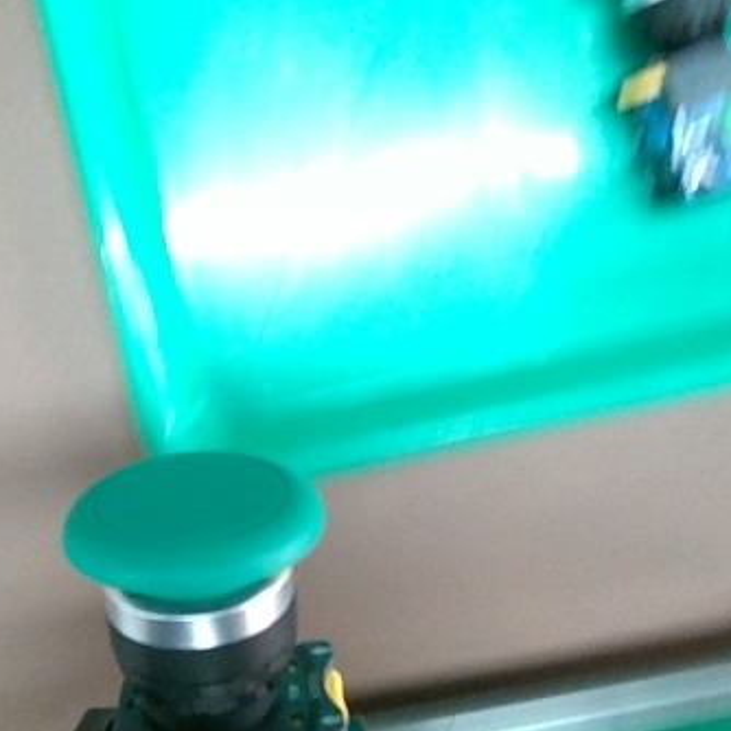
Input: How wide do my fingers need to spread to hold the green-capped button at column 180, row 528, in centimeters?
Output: 3.9
